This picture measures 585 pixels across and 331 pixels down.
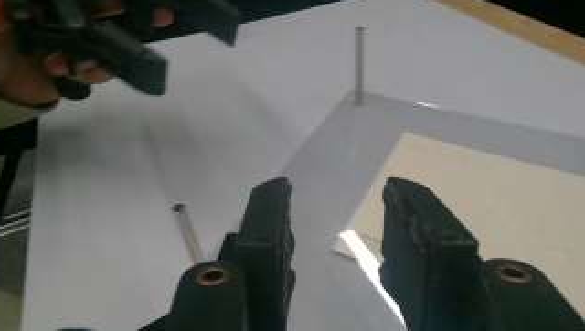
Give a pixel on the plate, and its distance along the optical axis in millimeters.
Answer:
[346,154], 306 millimeters

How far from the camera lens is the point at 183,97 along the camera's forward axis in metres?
0.39

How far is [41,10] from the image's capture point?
0.740ft

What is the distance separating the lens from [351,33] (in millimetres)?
476

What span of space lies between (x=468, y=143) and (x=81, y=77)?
0.28m

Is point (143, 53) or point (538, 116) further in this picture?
point (538, 116)

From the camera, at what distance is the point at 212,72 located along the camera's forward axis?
422mm

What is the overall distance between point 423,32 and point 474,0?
0.19 m

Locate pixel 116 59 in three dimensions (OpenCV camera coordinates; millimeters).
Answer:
(-88, -53, 203)

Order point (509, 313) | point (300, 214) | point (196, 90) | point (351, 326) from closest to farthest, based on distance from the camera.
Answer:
point (509, 313)
point (351, 326)
point (300, 214)
point (196, 90)

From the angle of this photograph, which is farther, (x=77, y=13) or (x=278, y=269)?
(x=77, y=13)

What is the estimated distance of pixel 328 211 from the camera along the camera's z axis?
0.26 m

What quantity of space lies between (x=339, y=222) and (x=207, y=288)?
19.5 cm

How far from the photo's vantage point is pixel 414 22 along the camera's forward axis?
48.9 centimetres

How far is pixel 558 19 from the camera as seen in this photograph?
1.35 meters

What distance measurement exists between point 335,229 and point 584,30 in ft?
5.12

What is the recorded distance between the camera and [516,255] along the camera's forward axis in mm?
224

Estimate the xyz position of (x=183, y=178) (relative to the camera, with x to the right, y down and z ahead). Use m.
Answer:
(-0.081, 0.010, 0.298)
